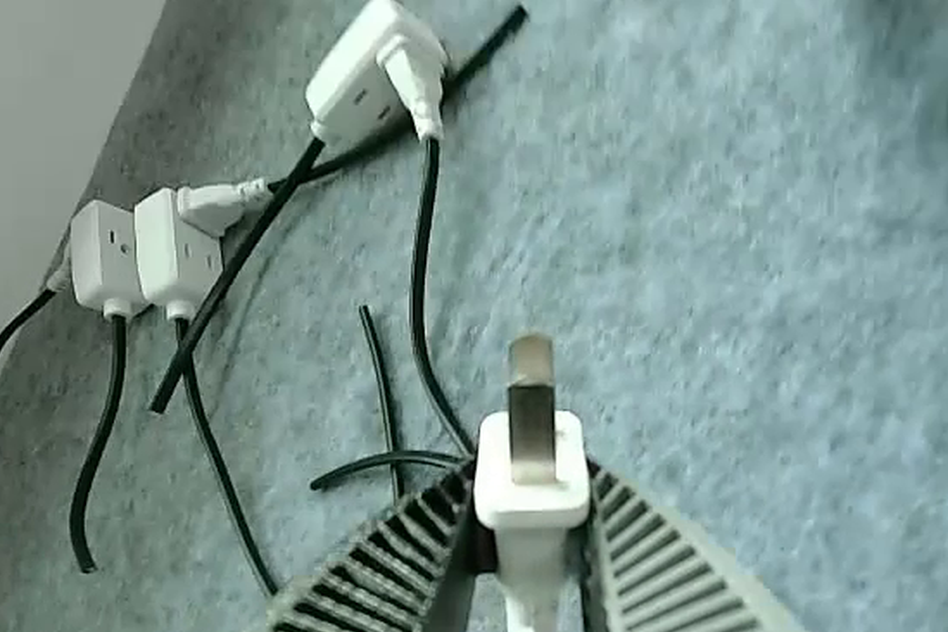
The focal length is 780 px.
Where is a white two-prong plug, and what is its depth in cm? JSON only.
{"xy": [530, 455], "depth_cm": 10.5}
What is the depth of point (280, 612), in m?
0.088
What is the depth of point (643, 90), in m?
0.239
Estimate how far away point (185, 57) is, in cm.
39.4
